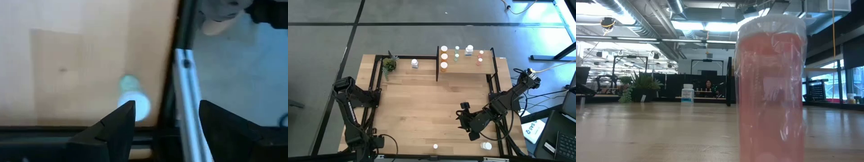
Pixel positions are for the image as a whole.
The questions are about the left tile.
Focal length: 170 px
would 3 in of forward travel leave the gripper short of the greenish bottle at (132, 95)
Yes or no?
no

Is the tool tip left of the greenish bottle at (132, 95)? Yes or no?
no

